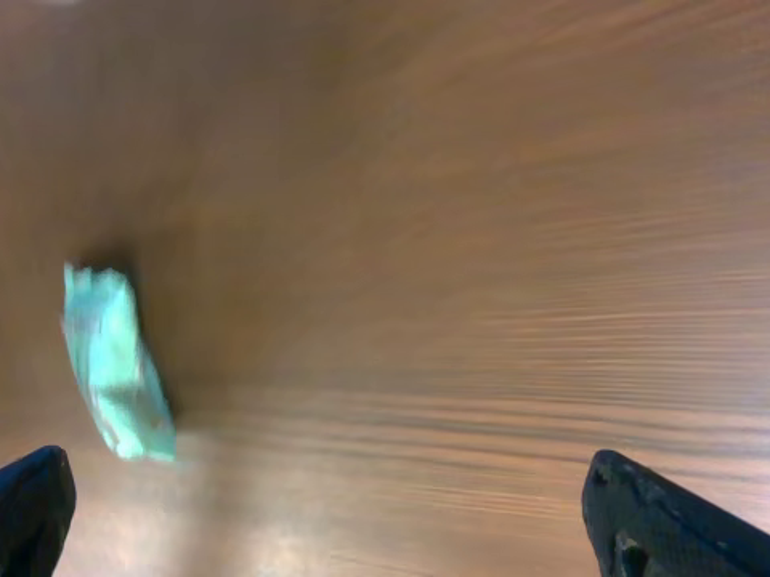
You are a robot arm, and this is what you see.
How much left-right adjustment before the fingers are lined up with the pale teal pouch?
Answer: 12 cm left to line up with the pale teal pouch.
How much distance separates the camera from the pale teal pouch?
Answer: It's roughly 30 cm from the lens.
